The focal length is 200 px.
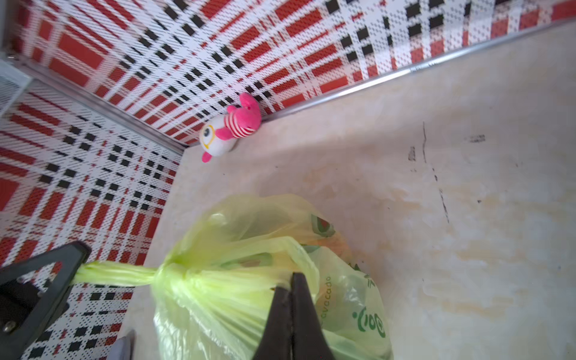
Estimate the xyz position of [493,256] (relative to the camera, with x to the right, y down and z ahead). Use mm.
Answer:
(225, 82, 222)

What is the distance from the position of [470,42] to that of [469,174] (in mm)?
232

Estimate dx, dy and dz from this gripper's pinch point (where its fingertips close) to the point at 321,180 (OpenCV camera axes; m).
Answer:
(0.059, -0.045, 0.285)

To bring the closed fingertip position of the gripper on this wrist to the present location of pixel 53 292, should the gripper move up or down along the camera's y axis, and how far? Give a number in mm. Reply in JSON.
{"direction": "down", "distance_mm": 44}

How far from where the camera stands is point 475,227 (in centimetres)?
23.9

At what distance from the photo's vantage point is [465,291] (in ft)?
0.735

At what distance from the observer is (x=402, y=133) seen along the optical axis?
330 mm

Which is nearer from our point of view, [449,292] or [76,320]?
[449,292]

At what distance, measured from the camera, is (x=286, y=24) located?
0.371 meters

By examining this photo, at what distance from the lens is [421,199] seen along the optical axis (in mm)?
280

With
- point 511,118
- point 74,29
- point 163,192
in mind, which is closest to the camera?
point 511,118

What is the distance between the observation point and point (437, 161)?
287 mm

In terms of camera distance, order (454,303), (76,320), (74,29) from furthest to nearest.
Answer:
(76,320) → (74,29) → (454,303)

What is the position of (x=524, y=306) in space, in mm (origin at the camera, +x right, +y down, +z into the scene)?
(231, 119, 198)

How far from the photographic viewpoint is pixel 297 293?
79mm

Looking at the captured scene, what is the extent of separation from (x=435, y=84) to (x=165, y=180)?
854 mm

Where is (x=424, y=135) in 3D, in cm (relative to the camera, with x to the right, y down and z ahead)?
(20.6, -6.0, 31.0)

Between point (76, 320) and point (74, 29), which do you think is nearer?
point (74, 29)

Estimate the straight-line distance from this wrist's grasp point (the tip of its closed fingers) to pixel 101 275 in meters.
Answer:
0.202

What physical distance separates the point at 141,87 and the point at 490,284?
2.580ft

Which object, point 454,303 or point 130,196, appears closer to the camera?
point 454,303

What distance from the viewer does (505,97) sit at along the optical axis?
0.271 meters

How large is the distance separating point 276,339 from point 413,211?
0.921 feet

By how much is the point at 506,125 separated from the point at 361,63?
262 mm

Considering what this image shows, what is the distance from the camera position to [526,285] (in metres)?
0.202

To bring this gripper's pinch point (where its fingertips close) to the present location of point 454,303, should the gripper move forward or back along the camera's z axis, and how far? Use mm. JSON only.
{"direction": "forward", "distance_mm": 130}

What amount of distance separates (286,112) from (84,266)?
454mm
